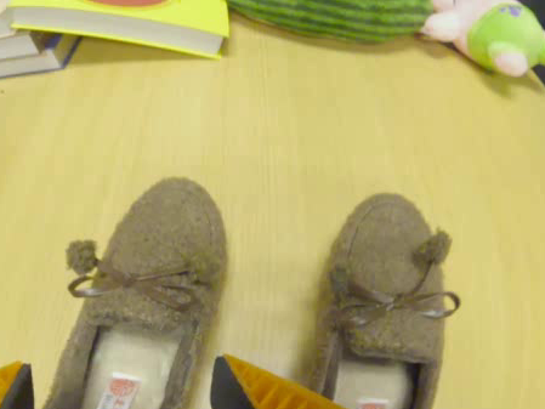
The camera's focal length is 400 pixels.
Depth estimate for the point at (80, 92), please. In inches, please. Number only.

17.3

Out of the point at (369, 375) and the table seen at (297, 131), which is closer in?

point at (369, 375)

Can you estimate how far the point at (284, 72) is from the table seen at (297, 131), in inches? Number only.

4.8

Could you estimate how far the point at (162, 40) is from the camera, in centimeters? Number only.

44.6

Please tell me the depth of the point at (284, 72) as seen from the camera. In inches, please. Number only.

18.7

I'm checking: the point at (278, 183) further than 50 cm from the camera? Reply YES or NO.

NO

